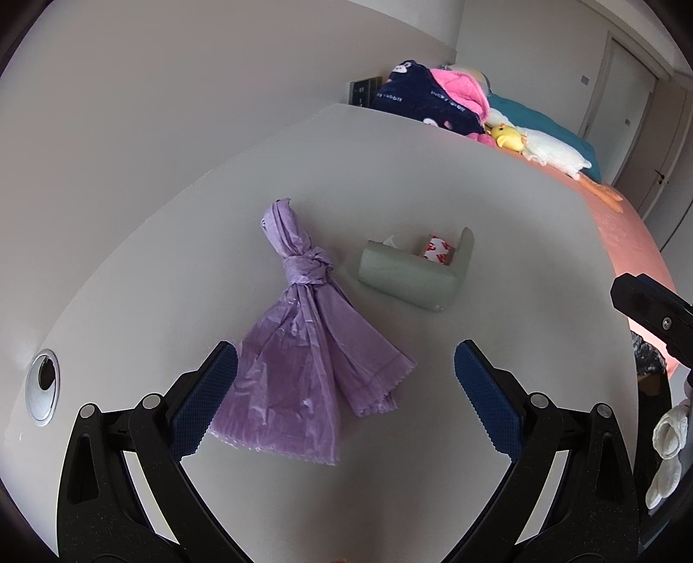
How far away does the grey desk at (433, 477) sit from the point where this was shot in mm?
98 millimeters

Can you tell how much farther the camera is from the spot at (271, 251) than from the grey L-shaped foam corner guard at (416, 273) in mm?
43 millimeters

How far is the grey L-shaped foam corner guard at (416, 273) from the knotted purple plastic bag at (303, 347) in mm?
69 millimeters

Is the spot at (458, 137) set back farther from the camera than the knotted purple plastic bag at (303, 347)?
Yep

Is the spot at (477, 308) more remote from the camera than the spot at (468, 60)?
Nope

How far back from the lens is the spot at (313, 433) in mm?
102 millimeters

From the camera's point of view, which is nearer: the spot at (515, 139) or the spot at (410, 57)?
The spot at (410, 57)

